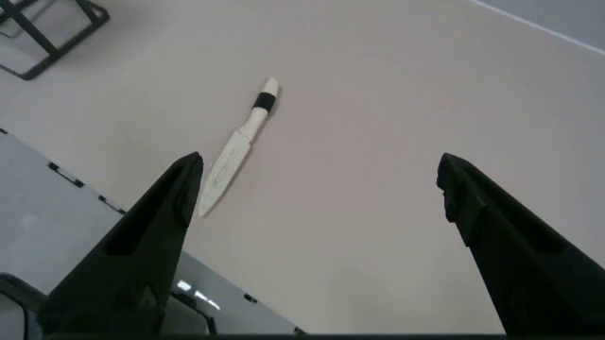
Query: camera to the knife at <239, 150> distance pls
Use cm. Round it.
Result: ~37 cm
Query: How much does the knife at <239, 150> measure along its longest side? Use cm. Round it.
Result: ~19 cm
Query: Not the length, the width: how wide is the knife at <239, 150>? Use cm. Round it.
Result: ~3 cm
